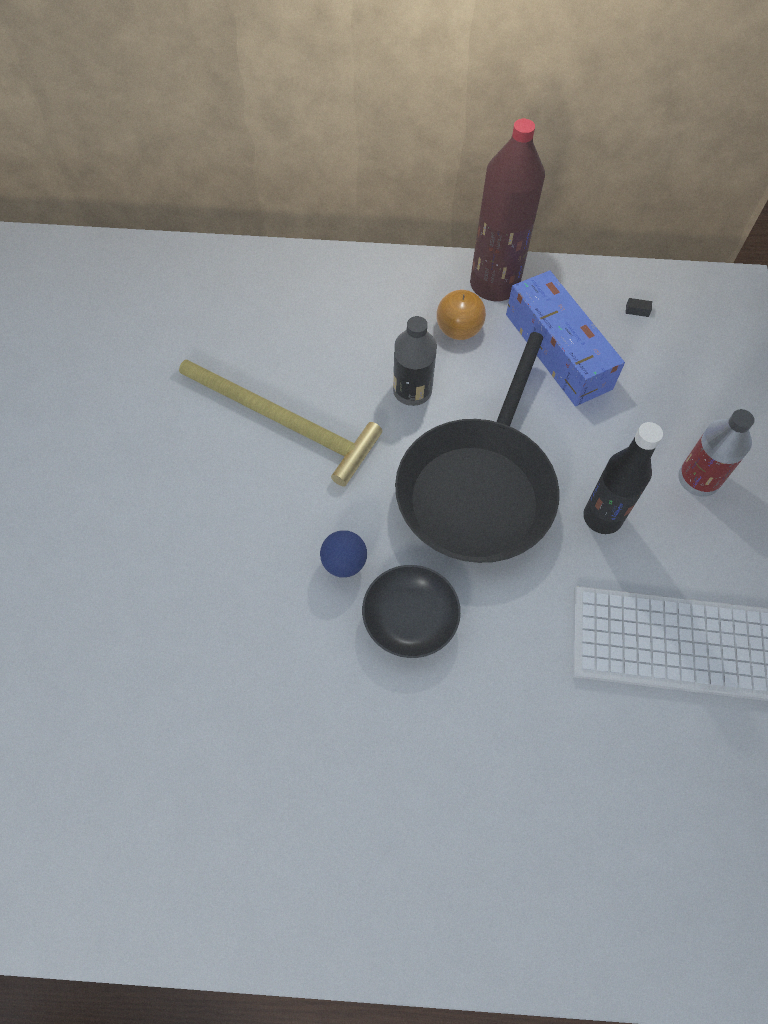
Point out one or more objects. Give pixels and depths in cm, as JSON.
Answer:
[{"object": "block", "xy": [638, 307], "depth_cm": 136.0}, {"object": "bowl", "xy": [411, 611], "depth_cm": 112.1}]

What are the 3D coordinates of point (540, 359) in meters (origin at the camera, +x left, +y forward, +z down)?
(-0.260, 1.326, -0.253)

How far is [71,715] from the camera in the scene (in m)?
1.054

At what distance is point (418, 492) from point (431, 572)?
0.473 ft

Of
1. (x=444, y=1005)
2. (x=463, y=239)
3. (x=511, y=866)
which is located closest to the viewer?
(x=444, y=1005)

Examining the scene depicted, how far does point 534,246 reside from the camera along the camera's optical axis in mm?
1609

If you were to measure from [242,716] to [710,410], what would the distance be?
2.841ft

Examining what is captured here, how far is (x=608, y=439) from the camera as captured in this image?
125.9 centimetres

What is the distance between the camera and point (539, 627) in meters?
1.116

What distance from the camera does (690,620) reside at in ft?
3.626

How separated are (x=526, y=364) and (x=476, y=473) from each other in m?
0.190

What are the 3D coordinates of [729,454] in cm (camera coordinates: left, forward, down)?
(-48.0, 111.0, -8.0)

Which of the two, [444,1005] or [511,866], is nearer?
[444,1005]

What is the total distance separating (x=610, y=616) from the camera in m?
1.107

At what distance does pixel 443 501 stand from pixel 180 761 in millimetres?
517

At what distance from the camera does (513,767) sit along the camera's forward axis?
1030 mm

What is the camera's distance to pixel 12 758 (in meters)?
1.028

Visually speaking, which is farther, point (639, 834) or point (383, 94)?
point (383, 94)
